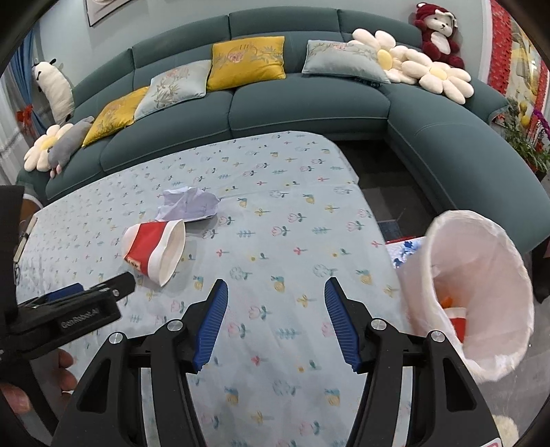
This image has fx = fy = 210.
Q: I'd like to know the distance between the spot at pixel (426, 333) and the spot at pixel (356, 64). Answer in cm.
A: 110 cm
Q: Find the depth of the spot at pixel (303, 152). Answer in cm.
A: 38 cm
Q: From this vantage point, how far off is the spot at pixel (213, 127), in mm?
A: 762 mm
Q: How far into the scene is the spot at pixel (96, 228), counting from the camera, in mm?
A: 332 mm
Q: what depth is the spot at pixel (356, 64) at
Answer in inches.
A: 29 in
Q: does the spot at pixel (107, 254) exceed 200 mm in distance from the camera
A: Yes
